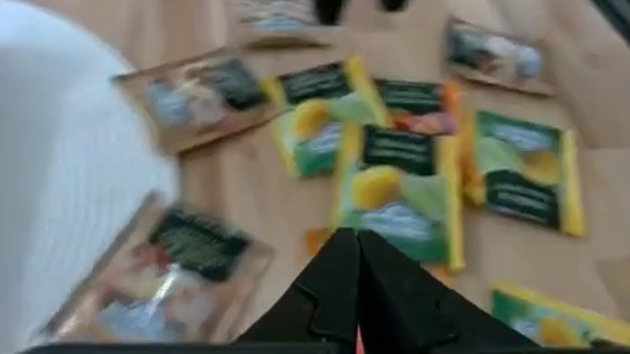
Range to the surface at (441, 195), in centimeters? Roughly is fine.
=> Estimated at 23 centimeters.
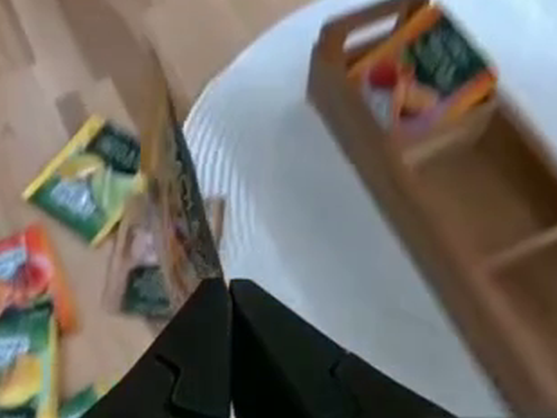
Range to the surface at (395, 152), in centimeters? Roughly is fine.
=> Estimated at 33 centimeters.
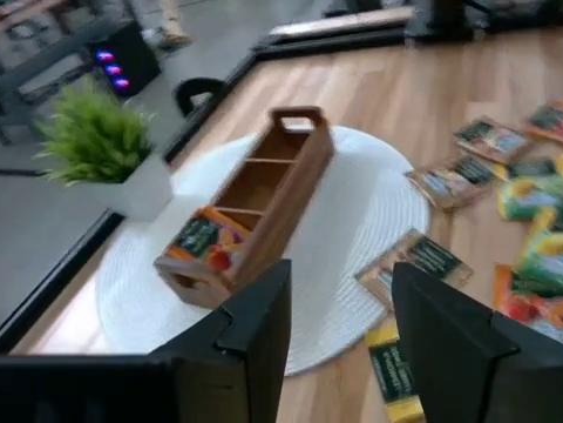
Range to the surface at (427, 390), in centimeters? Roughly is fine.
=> Estimated at 8 centimeters.
